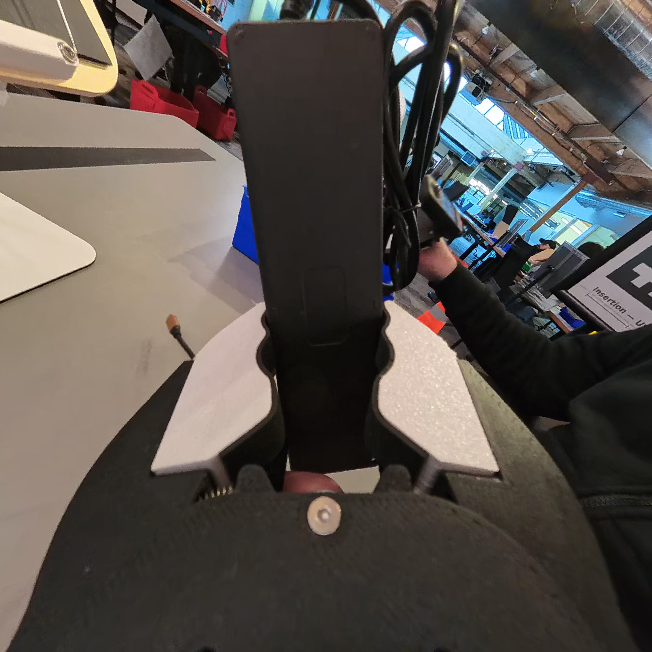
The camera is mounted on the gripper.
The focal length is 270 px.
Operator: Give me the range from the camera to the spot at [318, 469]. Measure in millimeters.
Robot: 128 mm
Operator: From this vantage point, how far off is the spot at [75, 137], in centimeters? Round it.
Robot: 45 cm
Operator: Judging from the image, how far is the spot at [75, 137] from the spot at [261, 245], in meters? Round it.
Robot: 0.59 m
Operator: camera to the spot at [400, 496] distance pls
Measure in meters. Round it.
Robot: 0.05 m
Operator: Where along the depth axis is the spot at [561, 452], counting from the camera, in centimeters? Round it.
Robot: 29 cm
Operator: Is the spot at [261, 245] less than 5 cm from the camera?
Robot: nope
